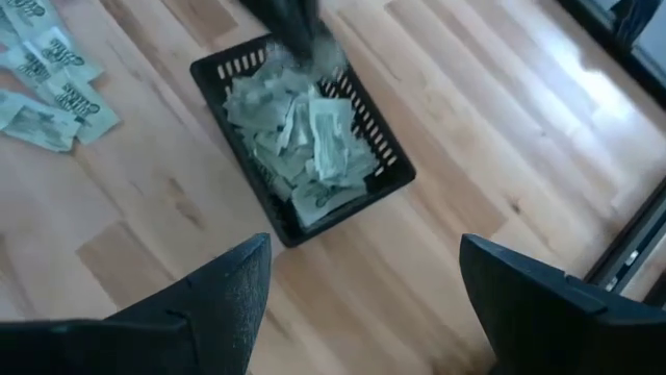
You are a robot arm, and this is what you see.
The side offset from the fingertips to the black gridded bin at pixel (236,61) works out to 93 mm left.
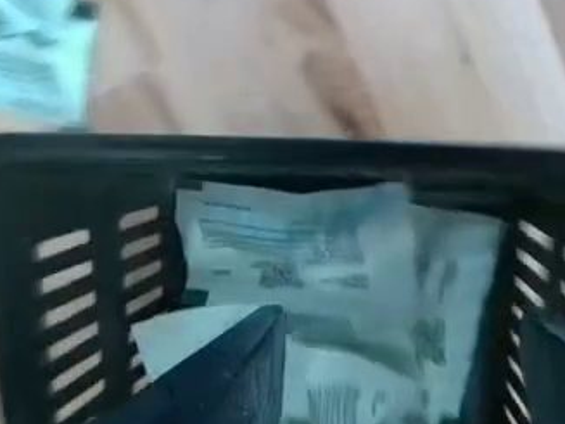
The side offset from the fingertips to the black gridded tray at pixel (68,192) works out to 64 mm left.
